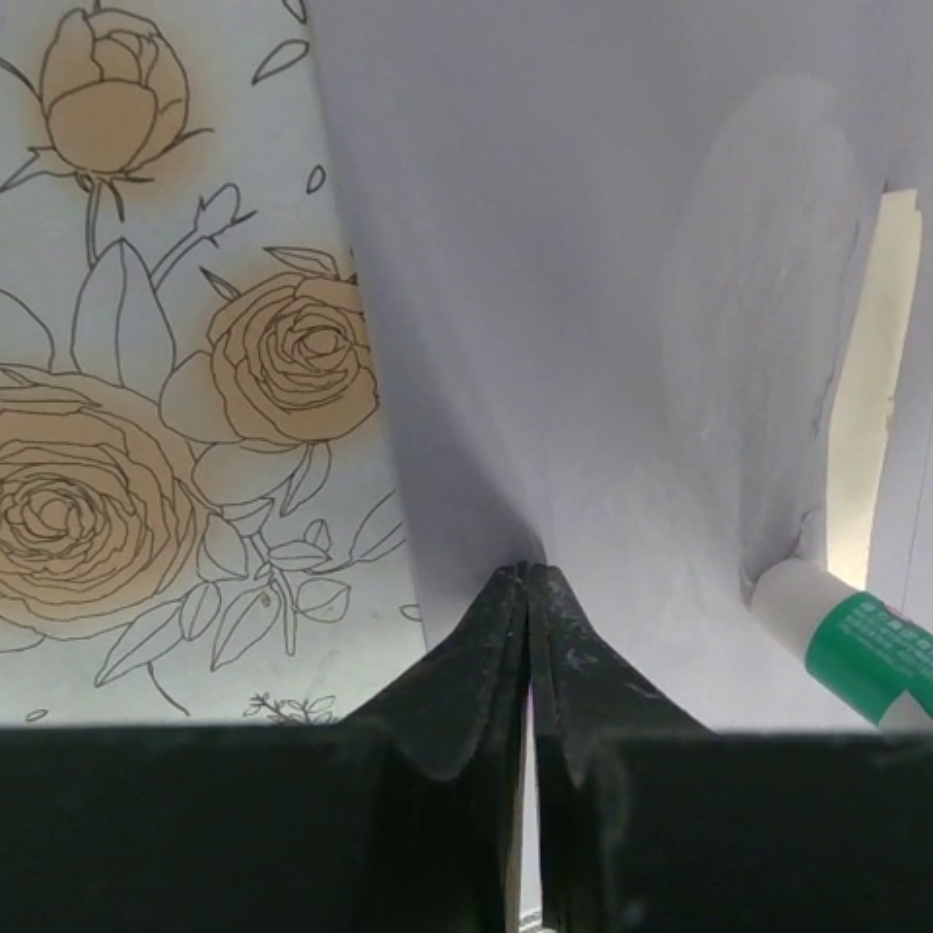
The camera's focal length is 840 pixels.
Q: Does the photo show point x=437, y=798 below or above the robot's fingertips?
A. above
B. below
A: B
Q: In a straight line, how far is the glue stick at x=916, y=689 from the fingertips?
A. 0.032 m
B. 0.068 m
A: B
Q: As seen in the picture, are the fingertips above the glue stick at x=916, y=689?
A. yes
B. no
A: A
